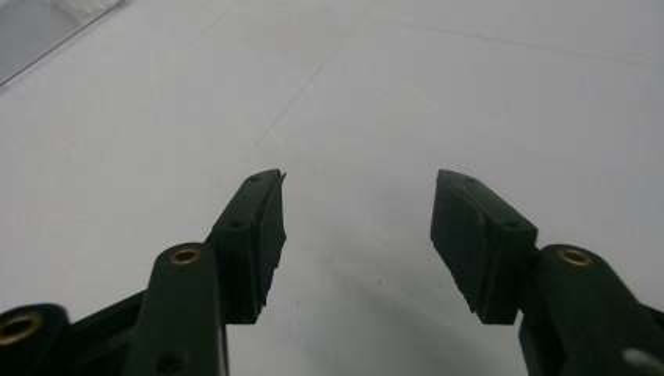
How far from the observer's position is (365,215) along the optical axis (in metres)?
0.162

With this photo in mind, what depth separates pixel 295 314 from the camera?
142 millimetres

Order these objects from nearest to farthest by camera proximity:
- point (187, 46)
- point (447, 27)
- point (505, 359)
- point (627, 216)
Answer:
point (505, 359), point (627, 216), point (447, 27), point (187, 46)

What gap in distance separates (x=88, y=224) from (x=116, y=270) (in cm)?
3.9

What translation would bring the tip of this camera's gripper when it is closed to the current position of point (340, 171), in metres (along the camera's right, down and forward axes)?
(-0.004, -0.015, 0.066)

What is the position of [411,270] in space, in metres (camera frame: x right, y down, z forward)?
(0.034, 0.035, 0.144)

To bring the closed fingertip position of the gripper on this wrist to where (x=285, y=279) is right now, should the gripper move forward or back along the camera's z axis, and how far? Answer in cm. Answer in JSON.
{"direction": "forward", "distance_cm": 3.8}

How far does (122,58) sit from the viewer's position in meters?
0.275

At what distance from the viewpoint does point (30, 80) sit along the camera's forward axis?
279mm

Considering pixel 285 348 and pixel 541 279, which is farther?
pixel 285 348

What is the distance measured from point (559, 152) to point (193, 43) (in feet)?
0.871

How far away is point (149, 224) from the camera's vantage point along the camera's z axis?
0.586 feet

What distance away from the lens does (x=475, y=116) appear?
7.29 inches

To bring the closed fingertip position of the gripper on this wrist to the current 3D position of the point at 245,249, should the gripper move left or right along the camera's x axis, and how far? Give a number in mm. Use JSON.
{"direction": "left", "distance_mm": 27}

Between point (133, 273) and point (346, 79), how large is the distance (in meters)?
0.163

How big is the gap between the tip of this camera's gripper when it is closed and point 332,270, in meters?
0.048

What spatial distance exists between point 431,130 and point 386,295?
93mm

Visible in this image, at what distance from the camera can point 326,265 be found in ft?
0.496

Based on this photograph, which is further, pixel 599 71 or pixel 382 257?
pixel 599 71

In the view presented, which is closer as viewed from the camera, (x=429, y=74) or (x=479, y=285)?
(x=479, y=285)

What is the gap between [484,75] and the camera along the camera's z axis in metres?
0.201

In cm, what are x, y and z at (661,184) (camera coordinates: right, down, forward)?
(14.5, -0.2, 14.9)

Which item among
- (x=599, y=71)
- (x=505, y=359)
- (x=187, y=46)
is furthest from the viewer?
(x=187, y=46)

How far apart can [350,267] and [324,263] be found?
0.011 metres

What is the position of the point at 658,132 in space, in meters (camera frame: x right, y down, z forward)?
(0.157, -0.027, 0.163)

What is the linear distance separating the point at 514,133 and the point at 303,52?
0.149 m

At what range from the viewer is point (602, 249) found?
0.450 ft
